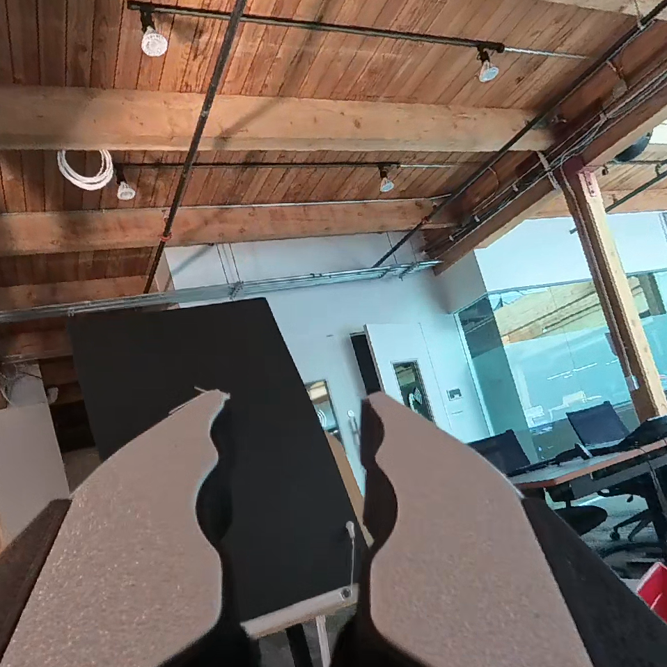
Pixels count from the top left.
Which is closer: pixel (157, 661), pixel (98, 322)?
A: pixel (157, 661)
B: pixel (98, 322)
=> A
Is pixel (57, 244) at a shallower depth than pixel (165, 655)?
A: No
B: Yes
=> A
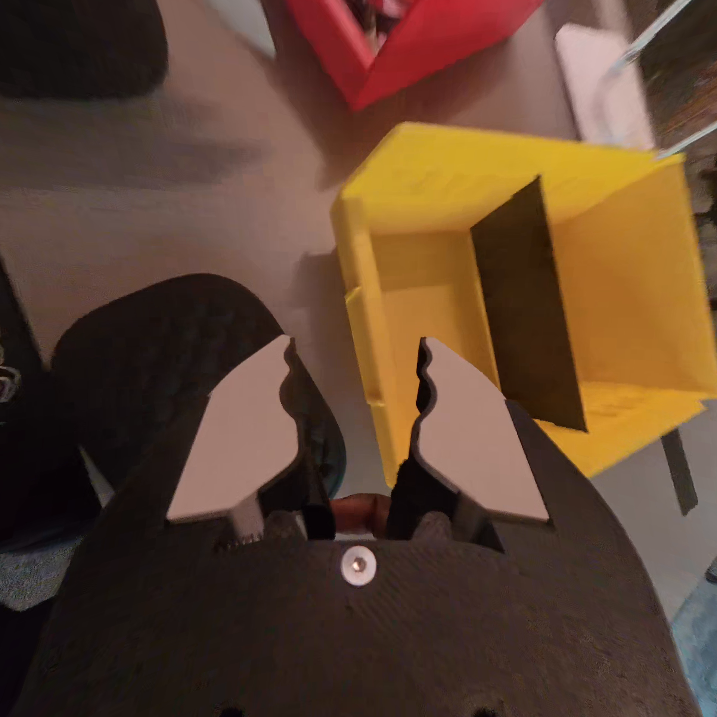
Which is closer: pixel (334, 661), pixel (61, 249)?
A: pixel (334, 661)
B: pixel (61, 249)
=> A
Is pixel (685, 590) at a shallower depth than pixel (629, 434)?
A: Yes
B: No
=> B
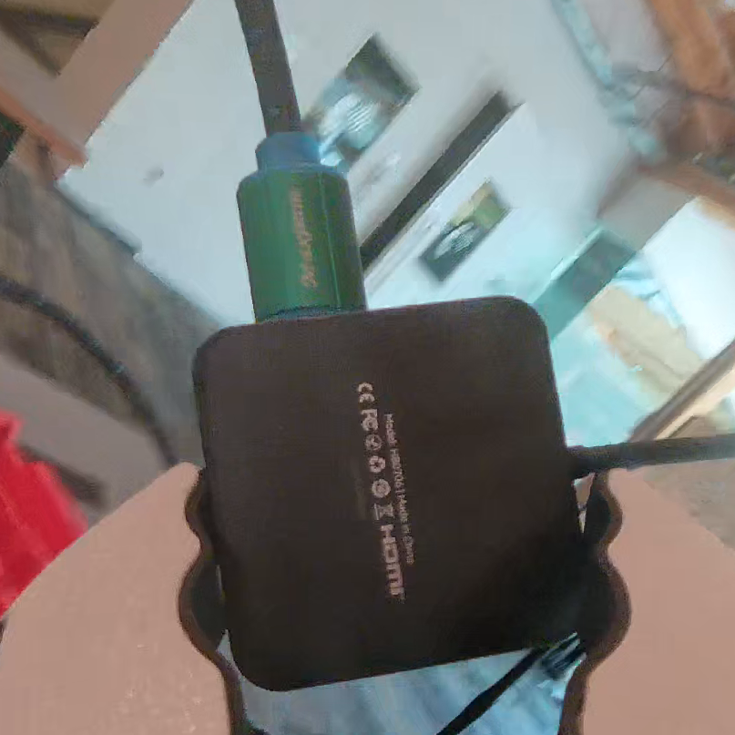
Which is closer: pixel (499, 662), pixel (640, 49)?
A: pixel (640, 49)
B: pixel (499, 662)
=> B
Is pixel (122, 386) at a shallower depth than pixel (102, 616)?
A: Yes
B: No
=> B
